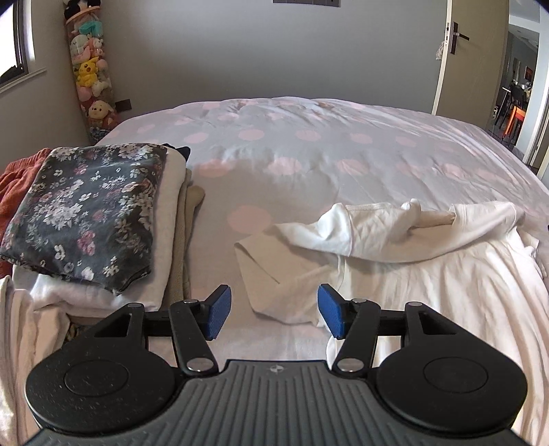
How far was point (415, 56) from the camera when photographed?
128.4cm

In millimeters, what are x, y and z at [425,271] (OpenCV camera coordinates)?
(227, 63, 336)

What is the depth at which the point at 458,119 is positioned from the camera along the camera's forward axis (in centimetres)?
148.4

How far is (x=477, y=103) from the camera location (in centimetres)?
139.0

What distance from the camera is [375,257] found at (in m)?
0.33

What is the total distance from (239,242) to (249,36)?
1.55 meters

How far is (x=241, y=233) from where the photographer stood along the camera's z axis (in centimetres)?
38.9

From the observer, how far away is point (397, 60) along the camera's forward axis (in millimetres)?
1332

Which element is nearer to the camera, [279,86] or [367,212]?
[367,212]

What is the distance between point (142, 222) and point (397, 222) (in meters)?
0.32

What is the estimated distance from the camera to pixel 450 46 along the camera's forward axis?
109.0 cm

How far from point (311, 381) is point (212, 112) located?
0.91 m

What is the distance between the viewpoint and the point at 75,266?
206mm

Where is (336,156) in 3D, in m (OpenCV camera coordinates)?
(0.143, -0.172, 0.573)

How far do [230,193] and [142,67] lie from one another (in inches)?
63.90

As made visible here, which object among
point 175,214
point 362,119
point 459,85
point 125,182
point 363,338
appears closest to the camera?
point 363,338

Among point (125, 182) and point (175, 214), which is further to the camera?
point (175, 214)

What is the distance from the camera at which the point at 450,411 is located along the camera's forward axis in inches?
1.40

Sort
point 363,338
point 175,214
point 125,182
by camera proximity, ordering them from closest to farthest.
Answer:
1. point 363,338
2. point 125,182
3. point 175,214

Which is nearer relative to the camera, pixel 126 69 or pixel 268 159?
pixel 268 159

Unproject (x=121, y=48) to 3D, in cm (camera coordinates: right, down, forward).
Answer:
(-107.2, -126.3, 119.8)

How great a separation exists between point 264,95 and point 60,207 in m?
1.60

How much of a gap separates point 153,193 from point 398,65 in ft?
5.97
